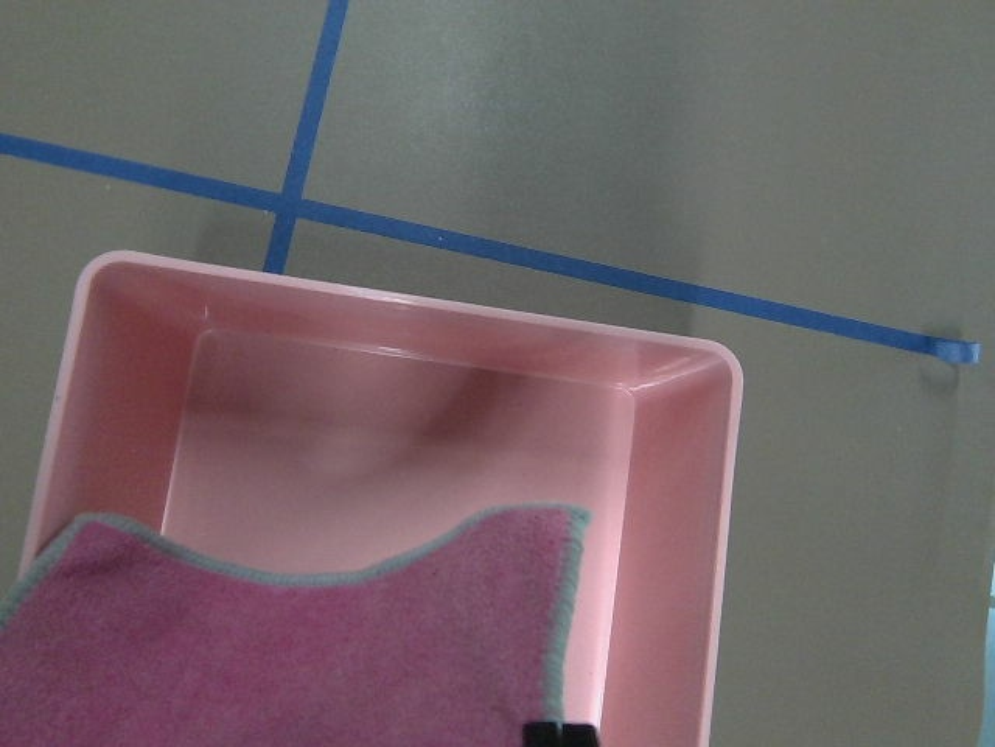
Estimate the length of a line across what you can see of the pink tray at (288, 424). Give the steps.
True span ≈ 24.7 cm
Edge pixels: (45, 449), (723, 553)
Span in pixels = sqrt((723 - 45)^2 + (553 - 449)^2) = 686 px
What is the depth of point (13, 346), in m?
0.347
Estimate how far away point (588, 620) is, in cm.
35.8
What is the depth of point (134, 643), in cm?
25.1
